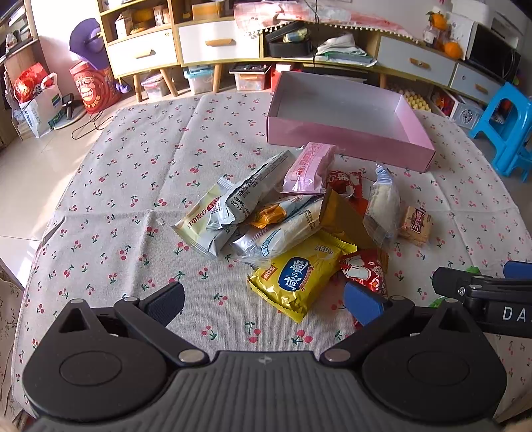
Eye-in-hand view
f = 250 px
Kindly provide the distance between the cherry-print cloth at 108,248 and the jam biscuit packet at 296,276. 21.1 cm
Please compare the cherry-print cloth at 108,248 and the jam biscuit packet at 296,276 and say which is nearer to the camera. the jam biscuit packet
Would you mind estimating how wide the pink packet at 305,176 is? 3.7 cm
